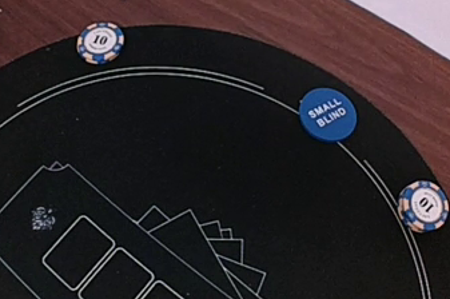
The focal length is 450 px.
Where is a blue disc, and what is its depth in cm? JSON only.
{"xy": [329, 114], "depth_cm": 36.5}
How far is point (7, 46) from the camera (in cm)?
35.7
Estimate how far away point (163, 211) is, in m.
0.314
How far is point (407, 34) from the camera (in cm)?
42.7
